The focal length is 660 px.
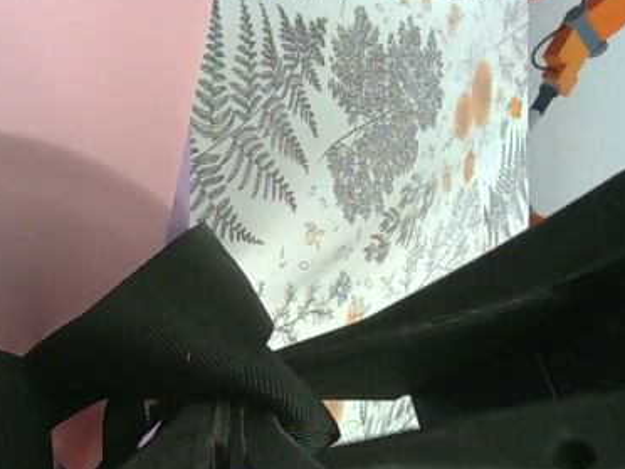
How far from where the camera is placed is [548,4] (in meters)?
0.65

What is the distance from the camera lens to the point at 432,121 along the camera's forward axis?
43.5cm

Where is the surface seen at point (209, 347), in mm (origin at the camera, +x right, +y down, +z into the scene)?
(-18, 20, 112)

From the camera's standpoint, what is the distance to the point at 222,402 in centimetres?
12.1

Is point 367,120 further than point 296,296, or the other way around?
point 367,120

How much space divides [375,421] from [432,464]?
0.26 m

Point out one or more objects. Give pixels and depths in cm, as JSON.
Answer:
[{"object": "ribbon", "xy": [178, 333], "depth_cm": 10.9}]

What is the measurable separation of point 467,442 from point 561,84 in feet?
1.94

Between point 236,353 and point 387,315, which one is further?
point 387,315

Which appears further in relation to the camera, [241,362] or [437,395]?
[437,395]

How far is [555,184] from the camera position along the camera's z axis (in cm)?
70.6

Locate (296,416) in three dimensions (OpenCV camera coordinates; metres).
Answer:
(-0.003, 0.034, 0.122)

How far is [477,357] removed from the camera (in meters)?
0.20

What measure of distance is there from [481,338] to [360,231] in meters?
0.18

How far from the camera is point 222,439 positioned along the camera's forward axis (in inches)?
3.96

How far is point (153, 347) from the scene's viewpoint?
0.11 metres

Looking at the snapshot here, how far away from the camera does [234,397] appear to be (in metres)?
0.12

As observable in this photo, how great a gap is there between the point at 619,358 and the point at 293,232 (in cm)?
15.9
